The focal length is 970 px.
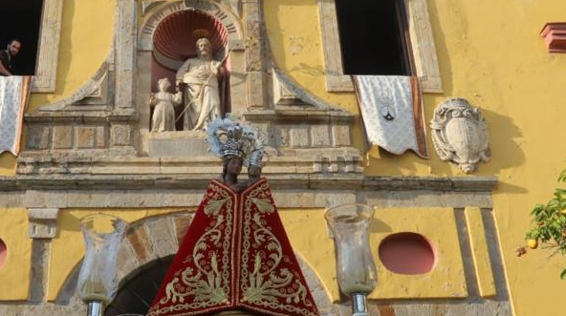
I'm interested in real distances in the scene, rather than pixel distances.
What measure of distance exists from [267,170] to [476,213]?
183 cm

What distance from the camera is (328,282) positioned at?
795 centimetres

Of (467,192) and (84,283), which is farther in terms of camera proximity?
(467,192)

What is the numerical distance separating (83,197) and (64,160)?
0.38 meters

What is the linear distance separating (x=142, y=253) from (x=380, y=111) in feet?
8.29

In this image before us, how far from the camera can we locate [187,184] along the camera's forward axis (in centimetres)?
818

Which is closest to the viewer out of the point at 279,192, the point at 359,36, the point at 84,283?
the point at 84,283

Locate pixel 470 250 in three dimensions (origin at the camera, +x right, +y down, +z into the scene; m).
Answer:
(1.56, 0.77, 8.27)

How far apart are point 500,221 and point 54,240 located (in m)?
3.78

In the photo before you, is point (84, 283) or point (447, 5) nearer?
point (84, 283)

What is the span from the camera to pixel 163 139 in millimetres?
8424

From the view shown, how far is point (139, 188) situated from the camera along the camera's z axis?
816 centimetres

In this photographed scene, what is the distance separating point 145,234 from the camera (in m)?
7.97

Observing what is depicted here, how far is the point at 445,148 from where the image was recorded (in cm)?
866

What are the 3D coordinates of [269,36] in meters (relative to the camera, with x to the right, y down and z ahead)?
(-0.13, -1.16, 9.19)

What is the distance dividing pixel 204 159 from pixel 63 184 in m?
1.21

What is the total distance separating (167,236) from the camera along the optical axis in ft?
26.2

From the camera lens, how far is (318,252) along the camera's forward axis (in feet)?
26.5

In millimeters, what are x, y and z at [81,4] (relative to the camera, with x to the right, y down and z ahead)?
(-1967, -1502, 9262)

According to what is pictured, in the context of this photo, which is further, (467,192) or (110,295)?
(467,192)

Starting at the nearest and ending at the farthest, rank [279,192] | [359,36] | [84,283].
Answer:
1. [84,283]
2. [279,192]
3. [359,36]

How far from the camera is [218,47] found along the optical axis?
30.5ft

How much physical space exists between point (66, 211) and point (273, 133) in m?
1.93
